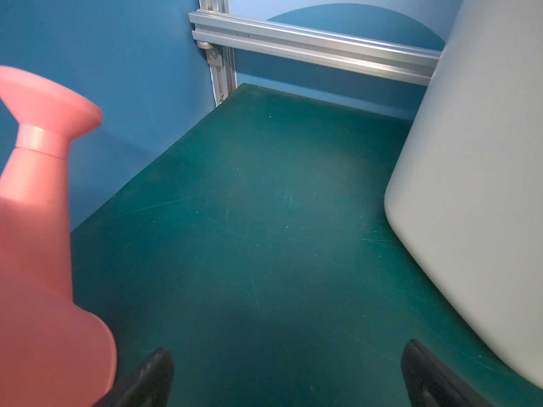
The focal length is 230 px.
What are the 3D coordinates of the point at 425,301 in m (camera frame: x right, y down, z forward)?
(0.123, 0.073, 0.169)

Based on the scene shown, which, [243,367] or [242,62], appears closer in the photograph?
[243,367]

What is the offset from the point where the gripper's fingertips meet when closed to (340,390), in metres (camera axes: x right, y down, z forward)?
(0.039, 0.052, 0.043)

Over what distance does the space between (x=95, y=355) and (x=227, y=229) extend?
0.384 feet

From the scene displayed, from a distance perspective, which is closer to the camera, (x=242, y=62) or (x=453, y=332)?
(x=453, y=332)

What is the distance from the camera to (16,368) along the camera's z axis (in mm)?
85

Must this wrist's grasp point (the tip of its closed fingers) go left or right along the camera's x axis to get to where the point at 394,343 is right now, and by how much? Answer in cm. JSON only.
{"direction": "right", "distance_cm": 8.3}

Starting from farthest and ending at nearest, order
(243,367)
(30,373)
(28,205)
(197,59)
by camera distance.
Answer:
(197,59), (243,367), (28,205), (30,373)

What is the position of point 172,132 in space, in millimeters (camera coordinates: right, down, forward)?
(-141, -93, 344)

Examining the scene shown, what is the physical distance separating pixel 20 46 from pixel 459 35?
29.7cm

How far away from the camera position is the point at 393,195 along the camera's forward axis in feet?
0.608

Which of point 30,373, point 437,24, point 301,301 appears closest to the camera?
point 30,373

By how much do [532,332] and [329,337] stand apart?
112mm

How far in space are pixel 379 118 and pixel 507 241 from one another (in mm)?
281

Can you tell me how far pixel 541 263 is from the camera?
99 millimetres

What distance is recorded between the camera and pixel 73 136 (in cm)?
12.8

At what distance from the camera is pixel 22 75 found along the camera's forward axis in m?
0.111

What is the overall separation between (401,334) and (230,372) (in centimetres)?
12.2

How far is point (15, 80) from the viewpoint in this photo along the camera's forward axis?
0.110 metres

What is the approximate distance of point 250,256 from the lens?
0.194 metres

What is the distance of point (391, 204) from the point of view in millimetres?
188

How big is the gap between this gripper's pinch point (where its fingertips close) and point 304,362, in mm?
70

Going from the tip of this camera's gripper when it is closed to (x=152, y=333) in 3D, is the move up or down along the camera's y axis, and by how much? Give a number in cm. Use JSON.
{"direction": "down", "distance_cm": 2.6}

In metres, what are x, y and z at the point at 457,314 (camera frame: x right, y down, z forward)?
(0.144, 0.080, 0.161)

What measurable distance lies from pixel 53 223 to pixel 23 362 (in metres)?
0.059

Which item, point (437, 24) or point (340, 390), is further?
point (437, 24)

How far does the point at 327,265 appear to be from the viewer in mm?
189
